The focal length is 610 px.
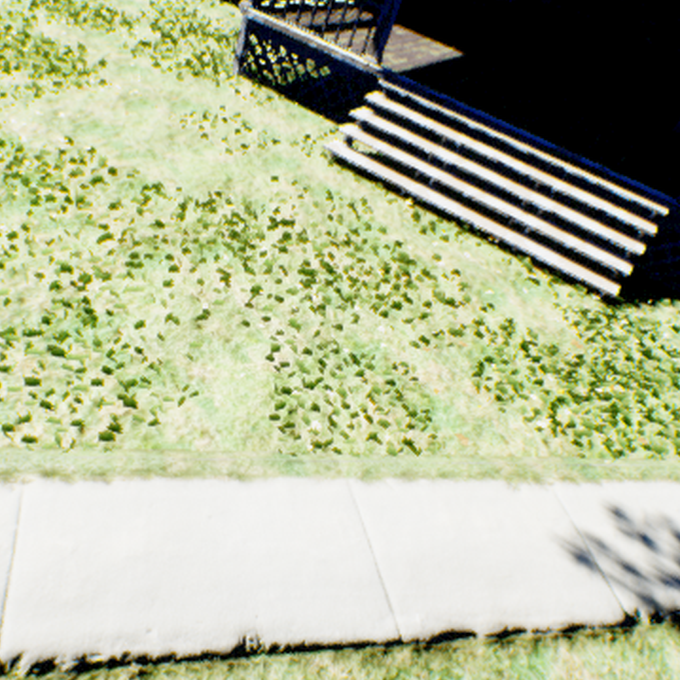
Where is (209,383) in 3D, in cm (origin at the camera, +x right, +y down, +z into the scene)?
(-109, 36, 487)

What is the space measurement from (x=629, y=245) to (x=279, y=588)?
7.00 m

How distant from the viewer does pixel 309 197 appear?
8.08 meters

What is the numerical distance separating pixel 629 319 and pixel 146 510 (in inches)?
267

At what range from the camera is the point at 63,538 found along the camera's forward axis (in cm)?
336

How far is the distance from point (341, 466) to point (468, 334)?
2.77 metres

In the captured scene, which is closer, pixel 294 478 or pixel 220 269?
pixel 294 478

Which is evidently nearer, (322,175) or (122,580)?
(122,580)

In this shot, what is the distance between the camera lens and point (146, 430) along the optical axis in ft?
14.1

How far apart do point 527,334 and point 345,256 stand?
7.26 ft

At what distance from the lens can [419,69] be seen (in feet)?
36.0

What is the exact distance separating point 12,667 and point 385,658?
203 centimetres

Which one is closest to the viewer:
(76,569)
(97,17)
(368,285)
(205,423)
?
(76,569)

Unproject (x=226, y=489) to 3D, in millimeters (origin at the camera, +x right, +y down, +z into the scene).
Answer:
(-784, 1019, 4016)

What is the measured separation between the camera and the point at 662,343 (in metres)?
7.86

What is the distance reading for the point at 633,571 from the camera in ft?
15.5

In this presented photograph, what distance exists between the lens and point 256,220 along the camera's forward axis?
7.14 metres

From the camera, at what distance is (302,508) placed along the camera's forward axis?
4.11 meters

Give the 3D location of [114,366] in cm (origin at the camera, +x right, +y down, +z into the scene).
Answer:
(-181, 21, 466)

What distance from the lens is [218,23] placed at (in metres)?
13.3

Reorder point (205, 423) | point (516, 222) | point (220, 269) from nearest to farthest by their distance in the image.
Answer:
point (205, 423) → point (220, 269) → point (516, 222)

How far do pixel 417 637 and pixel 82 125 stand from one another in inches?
283

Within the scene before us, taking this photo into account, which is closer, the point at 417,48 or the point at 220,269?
the point at 220,269
